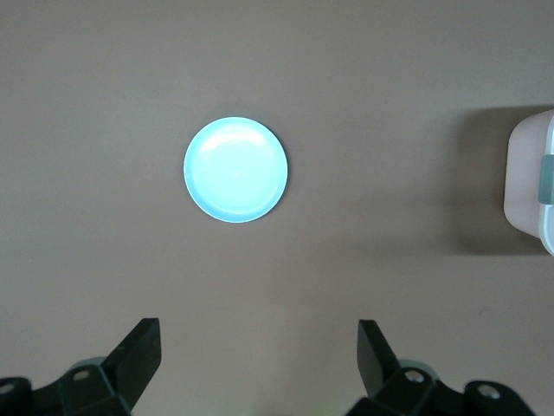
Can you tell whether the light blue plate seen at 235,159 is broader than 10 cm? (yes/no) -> yes
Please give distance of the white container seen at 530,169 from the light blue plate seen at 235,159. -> 462 mm
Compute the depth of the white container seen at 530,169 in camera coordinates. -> 490 mm
